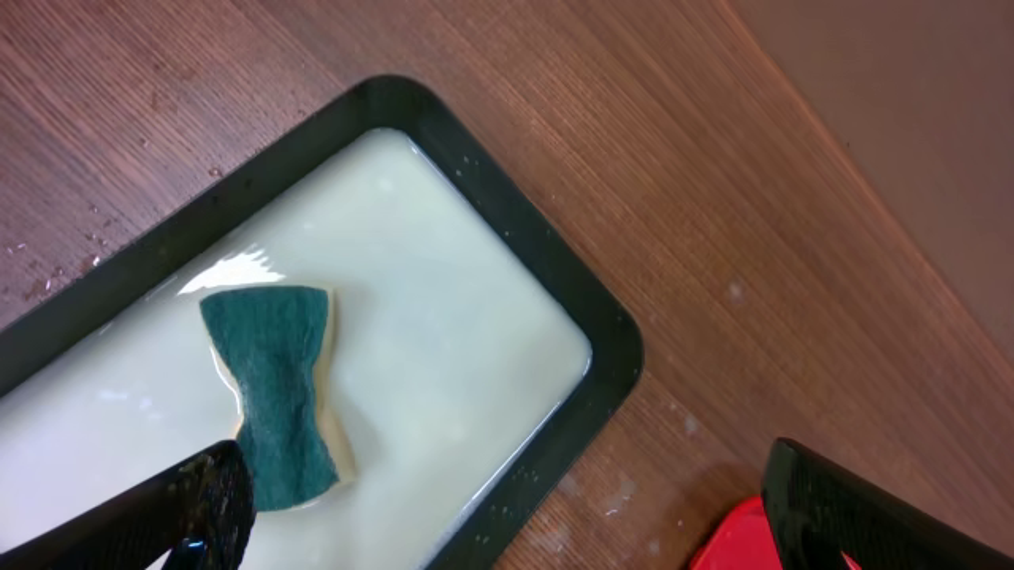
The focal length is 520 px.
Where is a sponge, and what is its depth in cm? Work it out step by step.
Location: (270, 323)
Endpoints: (262, 287), (319, 494)
Size in pixels = sqrt((319 - 262)**2 + (494 - 287)**2) = 215 px
Physical size ~ 8.5 cm
Depth = focal length * physical size / size in pixels = 520 * 8.5 / 215 = 20.6 cm
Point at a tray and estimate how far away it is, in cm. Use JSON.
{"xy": [388, 103], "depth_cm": 24.5}
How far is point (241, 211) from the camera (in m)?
0.225
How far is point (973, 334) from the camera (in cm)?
39.6
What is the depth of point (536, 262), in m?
0.266
